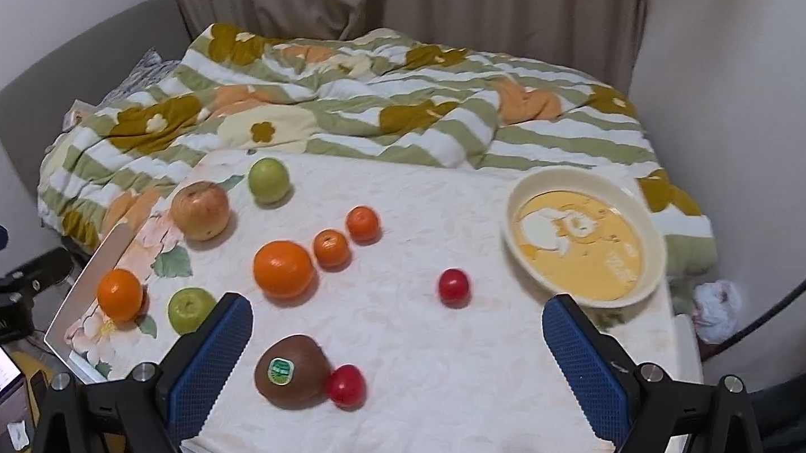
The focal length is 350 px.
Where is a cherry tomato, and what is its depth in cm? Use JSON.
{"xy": [455, 282], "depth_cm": 29.8}
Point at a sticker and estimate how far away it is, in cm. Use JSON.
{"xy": [280, 373], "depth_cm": 21.7}
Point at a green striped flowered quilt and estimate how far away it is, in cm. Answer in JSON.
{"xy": [386, 96], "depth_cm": 93.6}
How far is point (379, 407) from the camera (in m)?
0.239
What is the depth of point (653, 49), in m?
0.927
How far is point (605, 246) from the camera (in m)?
0.341
